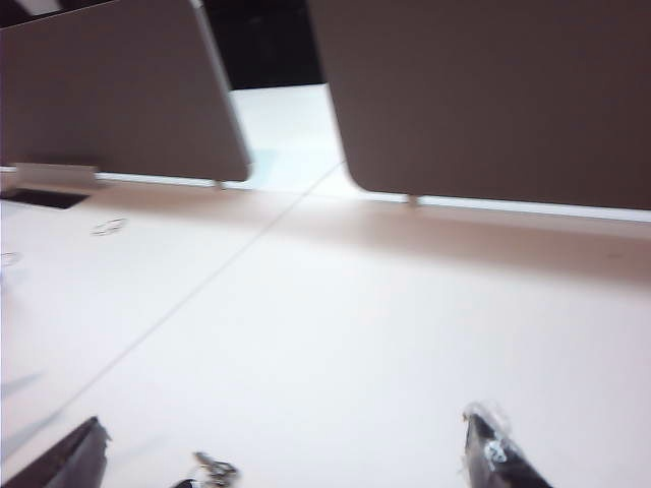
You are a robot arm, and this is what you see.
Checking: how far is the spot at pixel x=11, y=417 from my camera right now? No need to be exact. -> 19 in
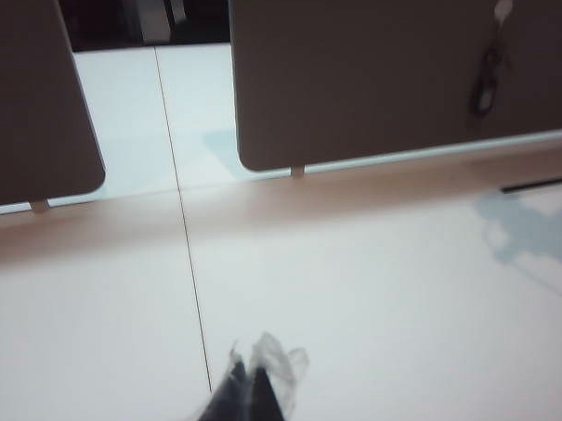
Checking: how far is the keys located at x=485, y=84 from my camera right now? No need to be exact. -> 28 in
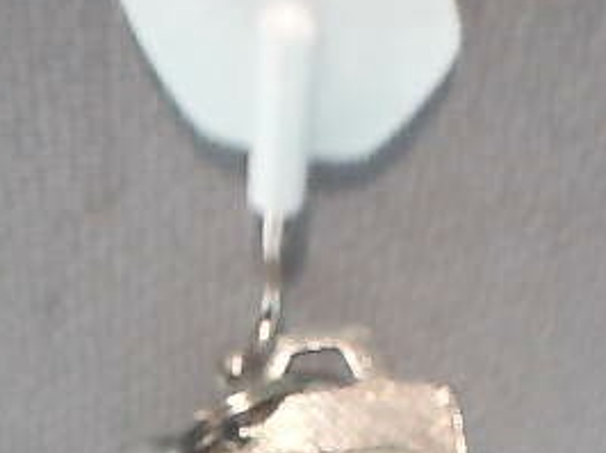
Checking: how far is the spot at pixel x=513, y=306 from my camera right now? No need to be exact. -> 5 in
